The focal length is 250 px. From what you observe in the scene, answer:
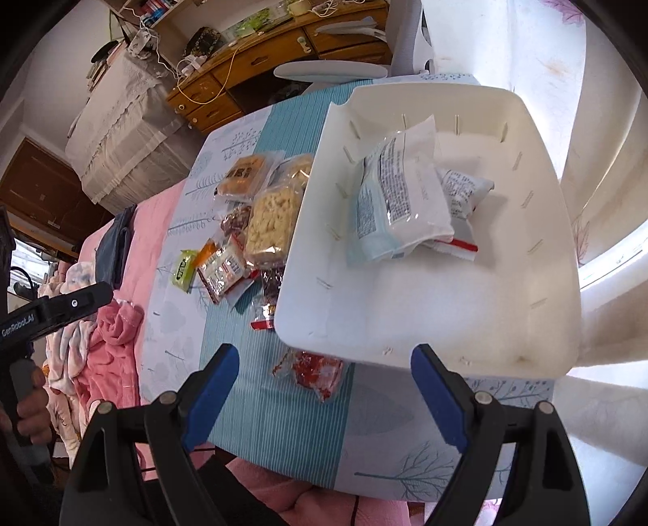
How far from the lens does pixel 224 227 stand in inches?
13.53

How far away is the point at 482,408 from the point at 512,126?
33.7 cm

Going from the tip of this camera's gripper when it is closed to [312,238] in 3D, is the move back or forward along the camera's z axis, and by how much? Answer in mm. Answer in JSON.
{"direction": "forward", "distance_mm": 107}

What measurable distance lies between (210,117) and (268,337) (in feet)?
4.50

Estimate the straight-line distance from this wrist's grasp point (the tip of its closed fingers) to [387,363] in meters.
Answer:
0.06

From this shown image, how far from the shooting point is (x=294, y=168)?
32.8 cm

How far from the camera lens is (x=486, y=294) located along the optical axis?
8.55 inches

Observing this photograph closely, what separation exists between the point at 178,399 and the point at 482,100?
392mm

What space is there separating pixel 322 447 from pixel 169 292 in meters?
0.37

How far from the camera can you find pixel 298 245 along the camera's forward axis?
0.708 ft

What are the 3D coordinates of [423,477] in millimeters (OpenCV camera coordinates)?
(104, 211, 183)

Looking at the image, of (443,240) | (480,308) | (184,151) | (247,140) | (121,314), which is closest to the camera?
(443,240)

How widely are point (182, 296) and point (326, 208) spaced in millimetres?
297

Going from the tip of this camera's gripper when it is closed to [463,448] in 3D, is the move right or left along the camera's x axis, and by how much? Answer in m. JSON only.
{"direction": "right", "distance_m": 0.041}

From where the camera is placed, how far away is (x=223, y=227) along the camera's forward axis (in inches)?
13.60

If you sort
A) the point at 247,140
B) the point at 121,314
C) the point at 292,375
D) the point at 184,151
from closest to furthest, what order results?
the point at 292,375 < the point at 247,140 < the point at 121,314 < the point at 184,151

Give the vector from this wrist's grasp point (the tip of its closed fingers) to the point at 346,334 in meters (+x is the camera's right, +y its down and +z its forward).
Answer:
(0.022, 0.022, 0.128)

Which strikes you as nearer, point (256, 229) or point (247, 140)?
point (256, 229)

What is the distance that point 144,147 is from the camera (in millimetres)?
1085

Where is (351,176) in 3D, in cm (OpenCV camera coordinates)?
(3.5, -13.5, 30.6)

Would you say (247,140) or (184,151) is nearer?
(247,140)

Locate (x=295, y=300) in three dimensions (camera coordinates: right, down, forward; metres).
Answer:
(-0.026, 0.019, 0.216)

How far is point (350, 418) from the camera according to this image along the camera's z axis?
233 mm

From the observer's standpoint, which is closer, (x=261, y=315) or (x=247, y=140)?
(x=261, y=315)

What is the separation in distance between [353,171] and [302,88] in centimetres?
137.8

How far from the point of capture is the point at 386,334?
244mm

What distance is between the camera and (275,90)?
1.26m
